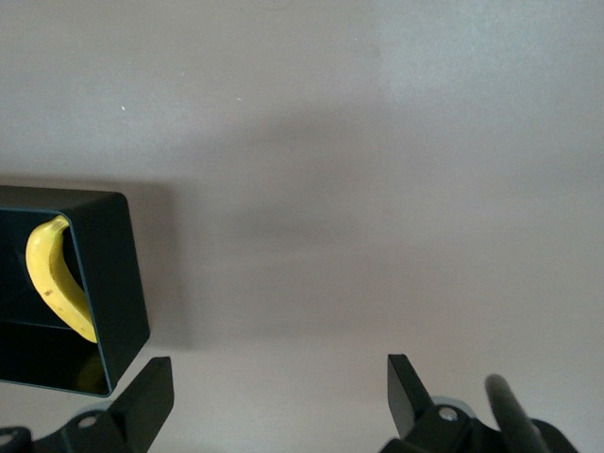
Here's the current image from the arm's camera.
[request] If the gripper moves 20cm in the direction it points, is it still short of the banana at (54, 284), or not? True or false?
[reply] True.
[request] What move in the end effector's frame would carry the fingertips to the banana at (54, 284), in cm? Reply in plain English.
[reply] The TCP reaches the banana at (54, 284) after a tool-frame translation of 29.7cm left, 4.3cm down and 28.5cm forward.
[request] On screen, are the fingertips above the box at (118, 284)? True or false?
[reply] False.
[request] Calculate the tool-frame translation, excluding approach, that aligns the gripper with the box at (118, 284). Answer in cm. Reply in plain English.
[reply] To line the gripper up with the box at (118, 284) in its own frame, it should move 20.7cm left and 3.8cm down.
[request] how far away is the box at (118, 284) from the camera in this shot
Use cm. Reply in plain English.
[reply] The distance between the lens and the box at (118, 284) is 43.0cm.
